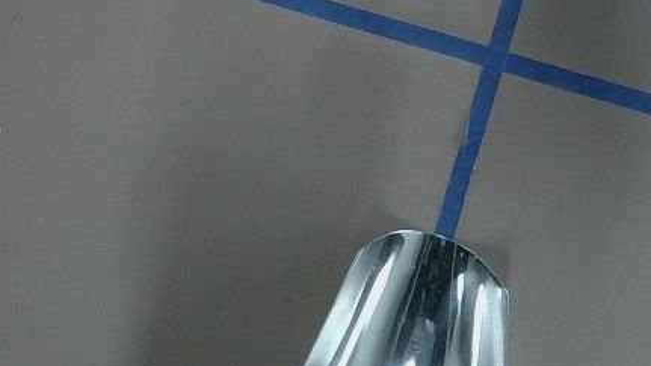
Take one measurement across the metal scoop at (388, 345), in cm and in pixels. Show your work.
Real size: about 8.6 cm
Edges: (314, 345), (506, 345)
Apparent size = 506 - 314 = 192 px
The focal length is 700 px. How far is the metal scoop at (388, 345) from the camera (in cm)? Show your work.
Distance from the camera = focal length * real size / apparent size = 700 * 8.6 / 192 = 31.4 cm
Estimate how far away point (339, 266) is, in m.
0.33
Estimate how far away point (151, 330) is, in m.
0.33
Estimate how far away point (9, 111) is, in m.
0.34
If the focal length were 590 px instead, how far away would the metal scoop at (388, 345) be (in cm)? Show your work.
Distance from the camera = focal length * real size / apparent size = 590 * 8.6 / 192 = 26.4 cm
